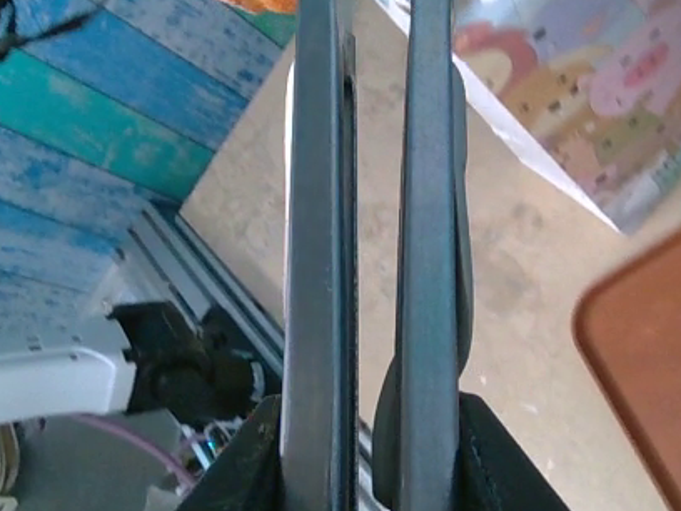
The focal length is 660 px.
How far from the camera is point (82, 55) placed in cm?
69.5

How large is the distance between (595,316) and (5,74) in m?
0.602

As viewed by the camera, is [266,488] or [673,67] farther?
[673,67]

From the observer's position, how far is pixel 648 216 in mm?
445

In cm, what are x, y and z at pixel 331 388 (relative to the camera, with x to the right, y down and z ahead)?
(-0.1, 1.5, 7.7)

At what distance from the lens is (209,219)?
2.475 feet

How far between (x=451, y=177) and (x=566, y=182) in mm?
361

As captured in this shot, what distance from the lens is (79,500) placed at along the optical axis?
74.4cm

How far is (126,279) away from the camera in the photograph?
821mm

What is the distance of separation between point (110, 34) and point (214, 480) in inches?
28.45

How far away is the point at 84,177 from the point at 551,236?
0.548 m

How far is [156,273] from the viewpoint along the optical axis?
0.788 m

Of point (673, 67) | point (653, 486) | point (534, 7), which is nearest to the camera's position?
point (534, 7)

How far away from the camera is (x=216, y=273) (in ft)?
2.363

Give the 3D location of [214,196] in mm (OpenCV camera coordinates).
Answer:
(-145, -69, 760)

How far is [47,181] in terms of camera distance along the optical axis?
2.458 ft

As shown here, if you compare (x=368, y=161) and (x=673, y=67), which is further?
(x=368, y=161)

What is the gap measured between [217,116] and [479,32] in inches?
24.39

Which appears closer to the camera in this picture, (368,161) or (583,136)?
(583,136)

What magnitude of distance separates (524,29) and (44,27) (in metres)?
0.560

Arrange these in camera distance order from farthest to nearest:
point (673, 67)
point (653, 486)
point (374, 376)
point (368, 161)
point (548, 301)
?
point (368, 161), point (374, 376), point (548, 301), point (653, 486), point (673, 67)

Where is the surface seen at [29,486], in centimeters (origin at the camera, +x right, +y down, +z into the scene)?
(-37.2, 27.5, 81.3)

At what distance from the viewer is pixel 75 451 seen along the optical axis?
77.6 centimetres
